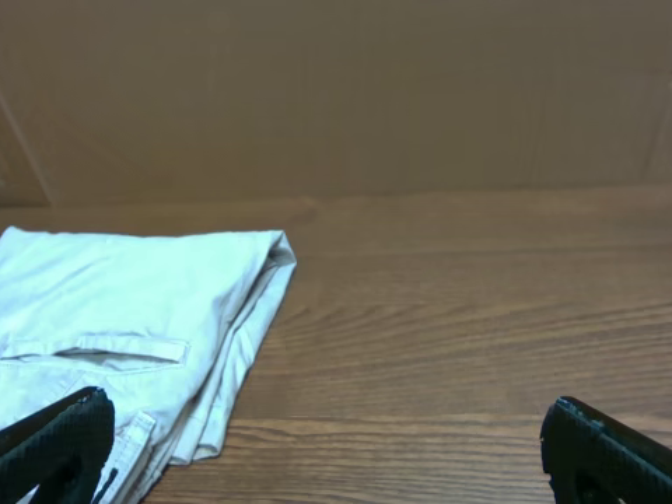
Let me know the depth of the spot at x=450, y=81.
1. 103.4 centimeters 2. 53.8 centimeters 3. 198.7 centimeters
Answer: 2
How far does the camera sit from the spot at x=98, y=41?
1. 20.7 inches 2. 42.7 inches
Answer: 1
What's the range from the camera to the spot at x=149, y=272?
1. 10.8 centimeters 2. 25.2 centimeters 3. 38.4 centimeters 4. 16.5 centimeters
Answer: 3
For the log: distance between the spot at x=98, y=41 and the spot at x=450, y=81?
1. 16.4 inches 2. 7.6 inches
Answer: 1
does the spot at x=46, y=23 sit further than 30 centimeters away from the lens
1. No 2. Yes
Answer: 2
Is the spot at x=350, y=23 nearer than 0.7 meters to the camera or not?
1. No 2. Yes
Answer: 2
